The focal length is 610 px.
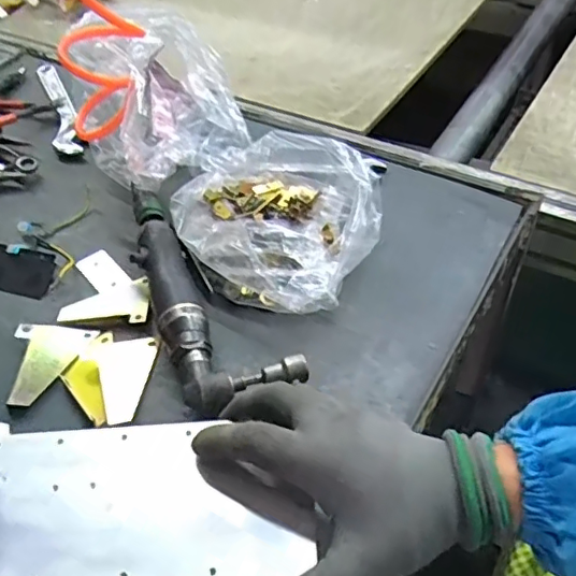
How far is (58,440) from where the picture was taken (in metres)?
0.38

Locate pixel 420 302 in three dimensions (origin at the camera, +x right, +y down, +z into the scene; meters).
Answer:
(0.119, 0.013, 0.546)

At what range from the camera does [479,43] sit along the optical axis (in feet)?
3.98

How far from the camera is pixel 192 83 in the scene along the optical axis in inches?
27.92

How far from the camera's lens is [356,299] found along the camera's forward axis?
0.55 metres

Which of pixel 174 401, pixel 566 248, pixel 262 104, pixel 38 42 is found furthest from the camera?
pixel 38 42

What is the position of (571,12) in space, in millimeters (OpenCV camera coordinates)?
(494, -481, 1062)

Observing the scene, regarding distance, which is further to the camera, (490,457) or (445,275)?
(445,275)

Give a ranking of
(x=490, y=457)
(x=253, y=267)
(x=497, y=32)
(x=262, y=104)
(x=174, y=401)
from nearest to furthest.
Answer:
(x=490, y=457) < (x=174, y=401) < (x=253, y=267) < (x=262, y=104) < (x=497, y=32)

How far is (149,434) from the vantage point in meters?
0.38

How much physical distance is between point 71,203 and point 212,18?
1.488 ft

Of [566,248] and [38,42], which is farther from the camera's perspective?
[38,42]

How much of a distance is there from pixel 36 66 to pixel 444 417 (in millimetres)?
769

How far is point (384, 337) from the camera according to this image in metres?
0.52

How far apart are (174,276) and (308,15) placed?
644 mm

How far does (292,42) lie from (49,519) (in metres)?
0.78

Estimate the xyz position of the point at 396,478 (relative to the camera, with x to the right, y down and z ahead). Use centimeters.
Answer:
(5.5, 9.7, 30.8)

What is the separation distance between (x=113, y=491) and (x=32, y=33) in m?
0.88

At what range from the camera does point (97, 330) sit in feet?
1.75

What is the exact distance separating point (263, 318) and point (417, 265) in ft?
0.51

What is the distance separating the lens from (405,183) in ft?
2.11

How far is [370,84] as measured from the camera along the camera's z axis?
0.79 metres
